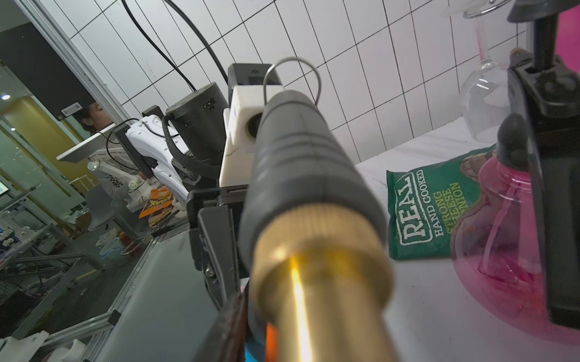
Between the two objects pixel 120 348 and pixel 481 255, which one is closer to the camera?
pixel 481 255

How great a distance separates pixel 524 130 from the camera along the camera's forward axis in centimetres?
17.0

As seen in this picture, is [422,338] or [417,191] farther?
[417,191]

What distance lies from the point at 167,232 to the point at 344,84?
0.819 metres

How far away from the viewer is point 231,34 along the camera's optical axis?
1.746ft

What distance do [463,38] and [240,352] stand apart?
0.781 m

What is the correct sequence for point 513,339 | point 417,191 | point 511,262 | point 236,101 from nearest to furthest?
point 236,101 → point 511,262 → point 513,339 → point 417,191

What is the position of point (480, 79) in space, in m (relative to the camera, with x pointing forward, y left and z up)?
(0.322, -0.259, 0.129)

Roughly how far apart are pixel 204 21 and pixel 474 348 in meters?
0.710

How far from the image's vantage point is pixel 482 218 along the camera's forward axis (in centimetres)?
26.6

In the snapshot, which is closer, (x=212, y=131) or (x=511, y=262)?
(x=212, y=131)

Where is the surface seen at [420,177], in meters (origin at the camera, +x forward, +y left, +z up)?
(0.439, -0.241, 0.006)

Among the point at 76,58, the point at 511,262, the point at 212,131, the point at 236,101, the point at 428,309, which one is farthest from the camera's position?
the point at 76,58

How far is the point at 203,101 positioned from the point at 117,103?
0.552 meters

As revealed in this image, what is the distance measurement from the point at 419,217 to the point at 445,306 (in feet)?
0.435

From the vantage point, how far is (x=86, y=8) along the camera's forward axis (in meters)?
0.486

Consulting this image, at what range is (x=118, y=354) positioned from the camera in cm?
52.2

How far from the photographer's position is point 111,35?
51.5 cm

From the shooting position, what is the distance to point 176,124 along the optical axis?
219mm

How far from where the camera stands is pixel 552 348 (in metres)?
0.260

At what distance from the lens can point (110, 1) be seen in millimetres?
483

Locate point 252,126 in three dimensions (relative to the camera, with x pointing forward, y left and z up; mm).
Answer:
(137, 23, 31)

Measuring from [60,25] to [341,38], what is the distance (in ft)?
2.204
